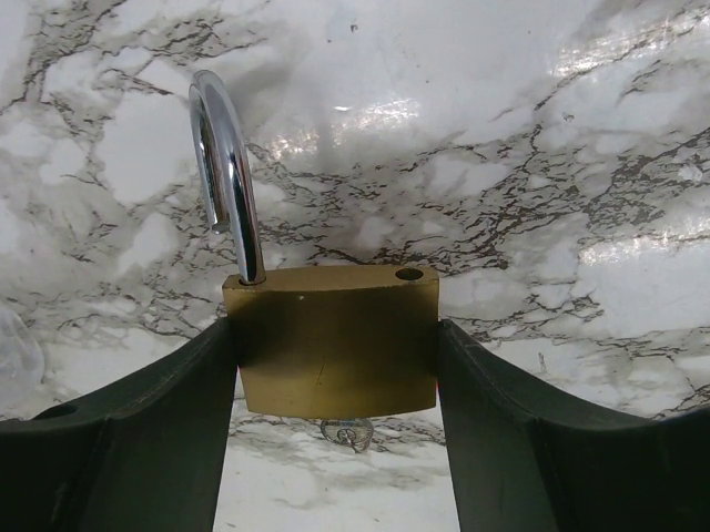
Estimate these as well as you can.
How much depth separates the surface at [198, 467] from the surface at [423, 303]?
3 centimetres.
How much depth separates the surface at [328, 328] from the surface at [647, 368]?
4 centimetres.
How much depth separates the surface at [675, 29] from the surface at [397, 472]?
9 centimetres.
